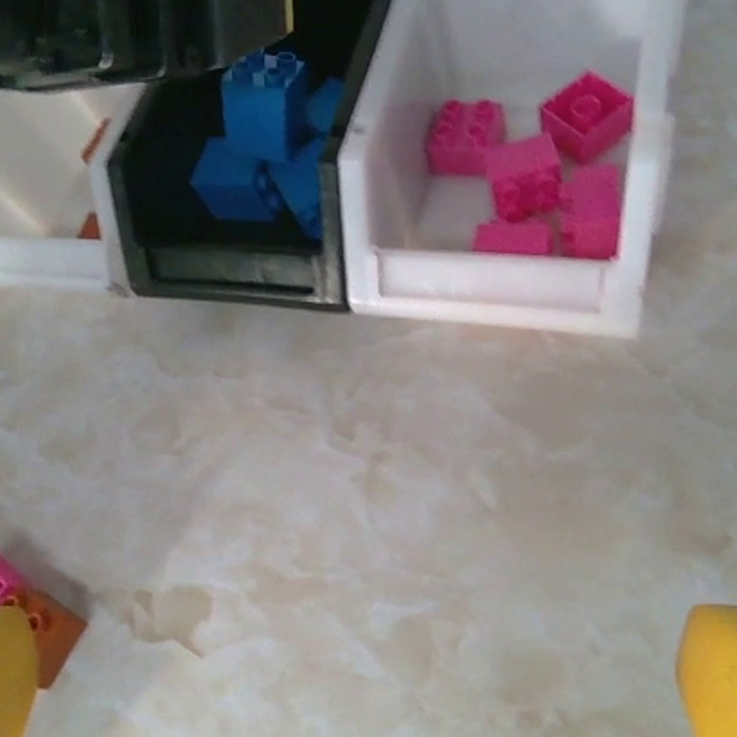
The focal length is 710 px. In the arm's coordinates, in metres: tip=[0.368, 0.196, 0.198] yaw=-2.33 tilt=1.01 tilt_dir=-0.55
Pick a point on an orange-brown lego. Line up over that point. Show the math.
Orange-brown lego: pixel (56, 628)
Spot straight below the gripper: (522, 729)
Offset right in the picture ~ -0.191 m
Offset up in the picture ~ 0.043 m
Picture right, in the arm's axes = (cos(yaw), sin(yaw)) = (cos(-2.33), sin(-2.33)) = (-0.688, -0.725)
Picture up, in the arm's axes = (-sin(yaw), cos(yaw)) = (0.725, -0.688)
Move = offset right * picture right + offset up * picture up = -0.191 * (-0.688, -0.725) + 0.043 * (0.725, -0.688) = (0.163, 0.109) m
Goal = tip + move = (0.368, 0.196) + (0.163, 0.109) = (0.531, 0.305) m
Length of the move = sqrt(0.163**2 + 0.109**2) = 0.196 m
Lined up already (within 0.02 m)? 0.196 >= 0.02, so no
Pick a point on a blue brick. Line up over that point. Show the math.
Blue brick: pixel (295, 178)
Spot straight below the gripper: (522, 729)
Offset right in the picture ~ -0.076 m
Offset up in the picture ~ 0.246 m
Picture right, in the arm's axes = (cos(yaw), sin(yaw)) = (cos(-2.33), sin(-2.33)) = (-0.688, -0.725)
Picture up, in the arm's axes = (-sin(yaw), cos(yaw)) = (0.725, -0.688)
Move = offset right * picture right + offset up * picture up = -0.076 * (-0.688, -0.725) + 0.246 * (0.725, -0.688) = (0.231, -0.114) m
Goal = tip + move = (0.368, 0.196) + (0.231, -0.114) = (0.599, 0.082) m
Length of the move = sqrt(0.231**2 + (-0.114)**2) = 0.258 m
Lined up already (within 0.02 m)? 0.258 >= 0.02, so no
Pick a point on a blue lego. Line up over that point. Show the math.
Blue lego: pixel (265, 85)
Spot straight below the gripper: (522, 729)
Offset right in the picture ~ -0.082 m
Offset up in the picture ~ 0.282 m
Picture right, in the arm's axes = (cos(yaw), sin(yaw)) = (cos(-2.33), sin(-2.33)) = (-0.688, -0.725)
Picture up, in the arm's axes = (-sin(yaw), cos(yaw)) = (0.725, -0.688)
Move = offset right * picture right + offset up * picture up = -0.082 * (-0.688, -0.725) + 0.282 * (0.725, -0.688) = (0.261, -0.135) m
Goal = tip + move = (0.368, 0.196) + (0.261, -0.135) = (0.629, 0.061) m
Length of the move = sqrt(0.261**2 + (-0.135)**2) = 0.294 m
Lined up already (within 0.02 m)? 0.294 >= 0.02, so no
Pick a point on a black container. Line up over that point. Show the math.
Black container: pixel (187, 256)
Spot straight below the gripper: (522, 729)
Offset right in the picture ~ -0.128 m
Offset up in the picture ~ 0.205 m
Picture right, in the arm's axes = (cos(yaw), sin(yaw)) = (cos(-2.33), sin(-2.33)) = (-0.688, -0.725)
Picture up, in the arm's axes = (-sin(yaw), cos(yaw)) = (0.725, -0.688)
Move = offset right * picture right + offset up * picture up = -0.128 * (-0.688, -0.725) + 0.205 * (0.725, -0.688) = (0.237, -0.048) m
Goal = tip + move = (0.368, 0.196) + (0.237, -0.048) = (0.605, 0.148) m
Length of the move = sqrt(0.237**2 + (-0.048)**2) = 0.242 m
Lined up already (within 0.02 m)? 0.242 >= 0.02, so no
